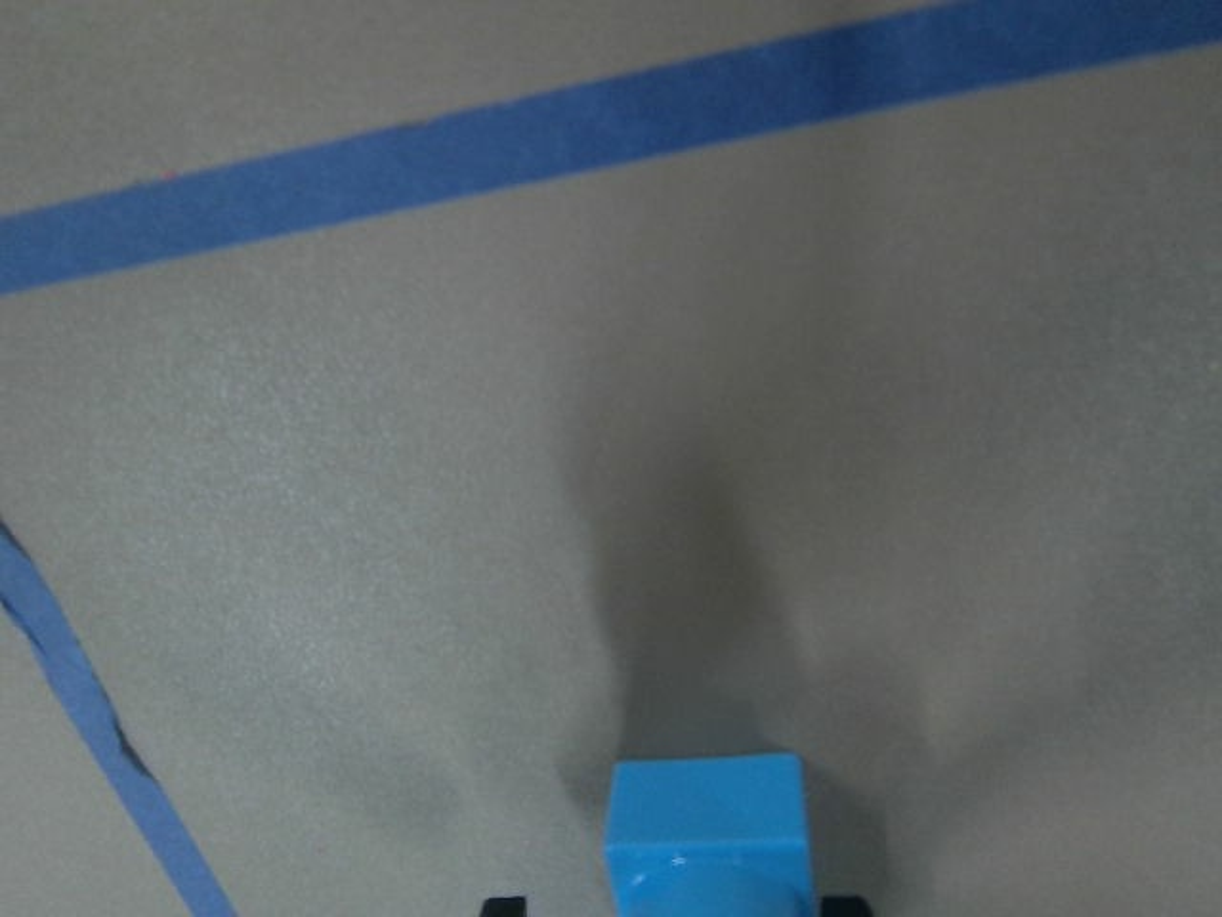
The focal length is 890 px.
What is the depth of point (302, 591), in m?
0.15
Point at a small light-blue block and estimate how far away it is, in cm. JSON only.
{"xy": [707, 831], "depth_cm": 14.3}
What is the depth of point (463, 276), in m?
0.13
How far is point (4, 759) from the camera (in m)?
0.18
